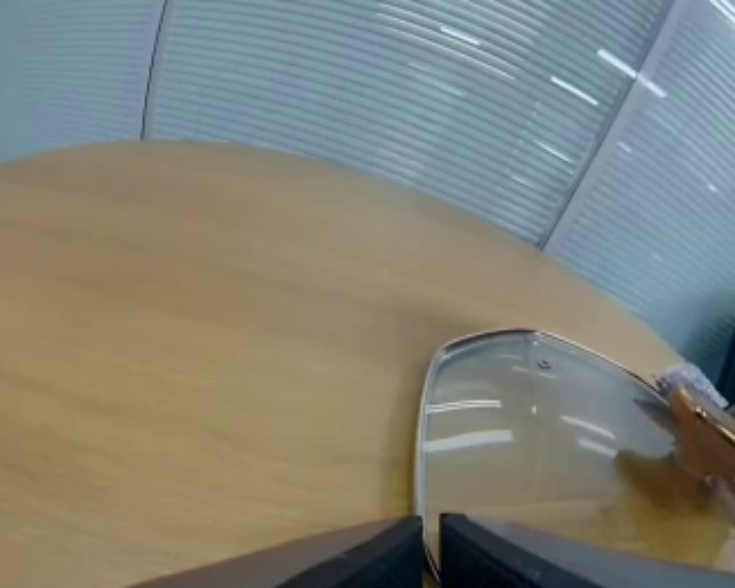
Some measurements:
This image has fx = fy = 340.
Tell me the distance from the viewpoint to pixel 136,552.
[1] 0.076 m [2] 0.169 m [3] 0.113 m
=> 1
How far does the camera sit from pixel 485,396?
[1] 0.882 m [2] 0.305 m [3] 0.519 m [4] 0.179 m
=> 4
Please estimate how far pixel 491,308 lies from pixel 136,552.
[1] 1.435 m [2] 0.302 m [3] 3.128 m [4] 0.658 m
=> 2
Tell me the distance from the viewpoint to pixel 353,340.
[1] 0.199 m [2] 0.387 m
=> 1
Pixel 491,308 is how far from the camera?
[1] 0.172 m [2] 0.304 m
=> 2
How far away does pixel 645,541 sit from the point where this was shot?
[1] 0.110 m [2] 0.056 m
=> 1
